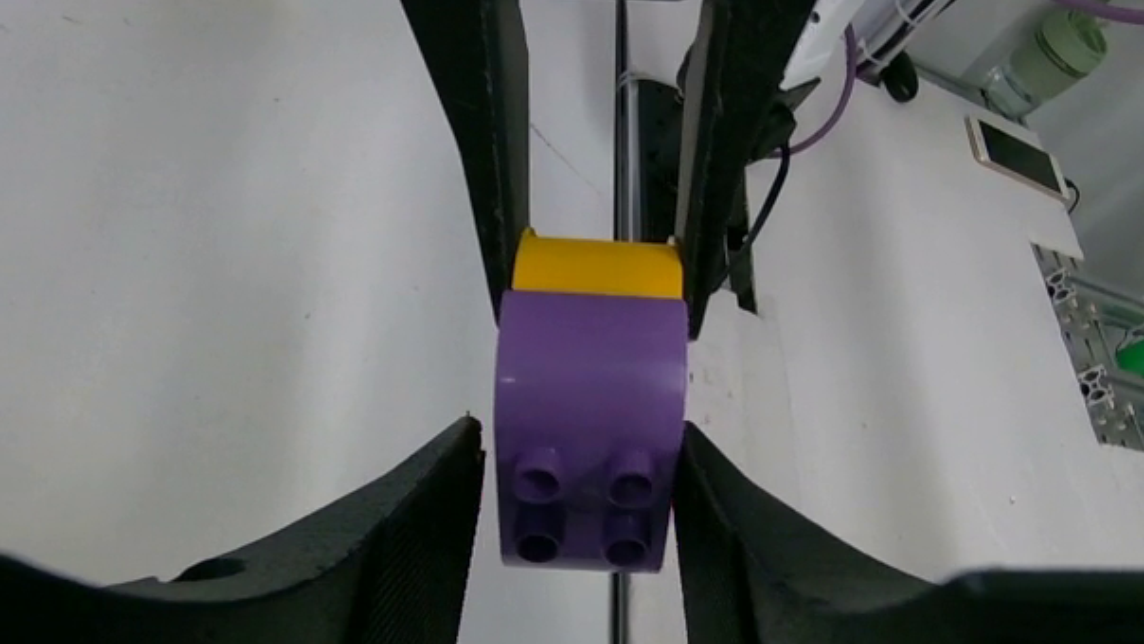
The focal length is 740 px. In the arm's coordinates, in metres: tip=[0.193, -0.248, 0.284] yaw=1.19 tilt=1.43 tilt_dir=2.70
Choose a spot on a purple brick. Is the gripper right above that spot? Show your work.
Purple brick: pixel (589, 436)
Spot straight below the gripper: (574, 433)
Offset right in the image ~ -0.005 m (measured in the arm's xy plane; from this camera angle, the point appears right of the landing spot)
Offset up in the image ~ -0.011 m
Image right, in the arm's axes = (cos(yaw), sin(yaw)) = (cos(1.19), sin(1.19)) = (0.372, 0.928)
Image up, in the arm's axes = (-sin(yaw), cos(yaw)) = (-0.928, 0.372)
Move = offset right * image right + offset up * image up = -0.005 * (0.372, 0.928) + (-0.011) * (-0.928, 0.372) = (0.008, -0.009) m
Target = tip + move = (0.193, -0.248) + (0.008, -0.009) = (0.201, -0.257) m
Distance to move = sqrt(0.008**2 + (-0.009)**2) = 0.012 m
Lined up (within 0.02 m)? 0.012 < 0.02, so yes
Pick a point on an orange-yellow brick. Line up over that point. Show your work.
Orange-yellow brick: pixel (595, 268)
Spot straight below the gripper: (574, 433)
Offset right in the image ~ -0.006 m (measured in the arm's xy plane; from this camera angle, the point appears right of the landing spot)
Offset up in the image ~ 0.021 m
Image right, in the arm's axes = (cos(yaw), sin(yaw)) = (cos(1.19), sin(1.19)) = (0.372, 0.928)
Image up, in the arm's axes = (-sin(yaw), cos(yaw)) = (-0.928, 0.372)
Move = offset right * image right + offset up * image up = -0.006 * (0.372, 0.928) + 0.021 * (-0.928, 0.372) = (-0.022, 0.002) m
Target = tip + move = (0.193, -0.248) + (-0.022, 0.002) = (0.171, -0.246) m
Distance to move = sqrt((-0.022)**2 + 0.002**2) = 0.022 m
Already lined up (within 0.02 m)? 0.022 >= 0.02, so no
